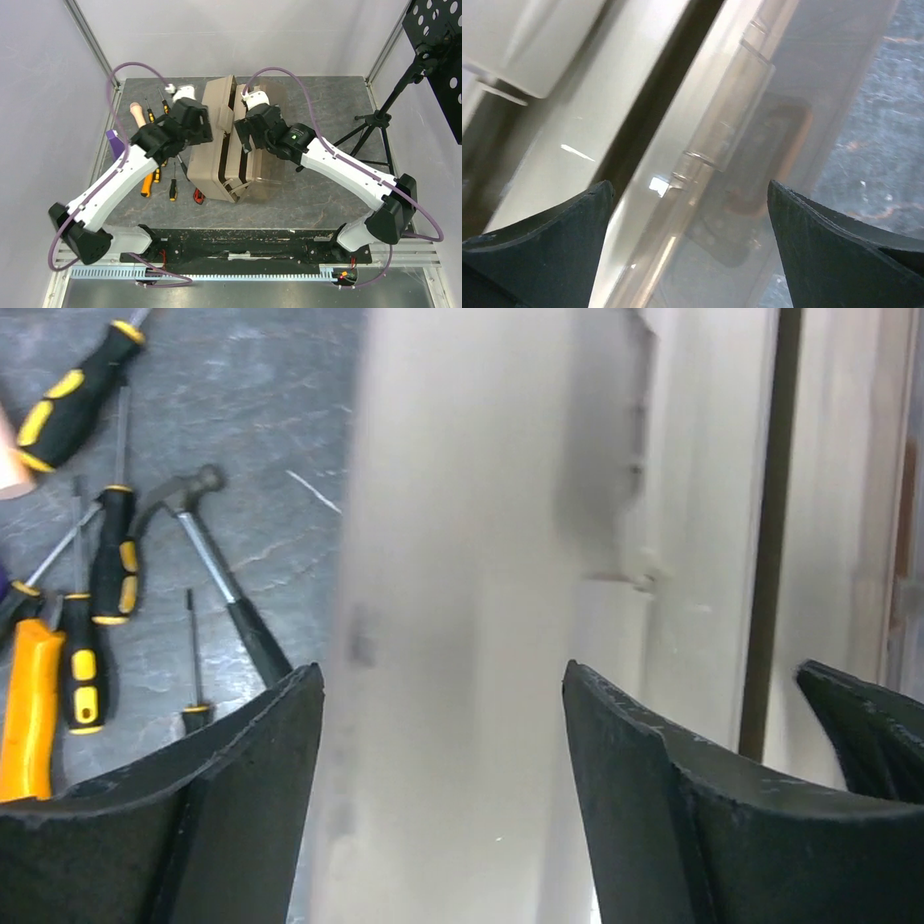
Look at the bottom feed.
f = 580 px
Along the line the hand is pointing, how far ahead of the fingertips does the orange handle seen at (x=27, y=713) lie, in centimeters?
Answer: 8.7
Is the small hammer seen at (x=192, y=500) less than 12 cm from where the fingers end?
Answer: nope
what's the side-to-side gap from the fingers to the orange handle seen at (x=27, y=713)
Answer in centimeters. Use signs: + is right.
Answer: -24.9
